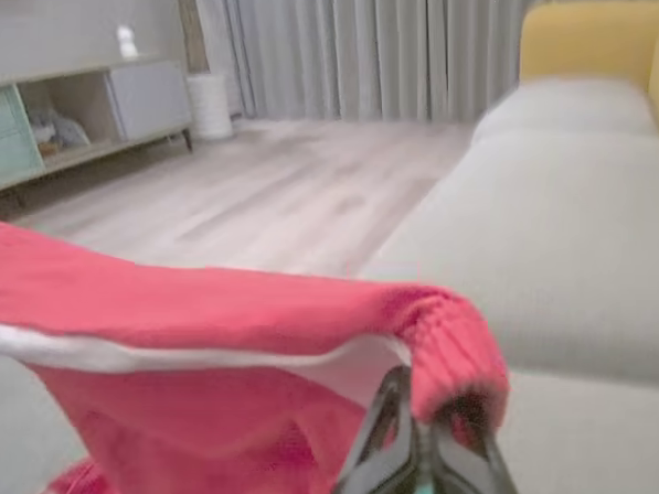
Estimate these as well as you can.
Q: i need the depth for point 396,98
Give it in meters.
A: 3.92 m
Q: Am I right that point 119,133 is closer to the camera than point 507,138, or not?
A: Nope
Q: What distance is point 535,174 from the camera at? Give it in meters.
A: 1.06 m
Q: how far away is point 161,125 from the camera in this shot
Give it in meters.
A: 3.11 m
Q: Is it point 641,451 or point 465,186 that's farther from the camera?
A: Point 465,186
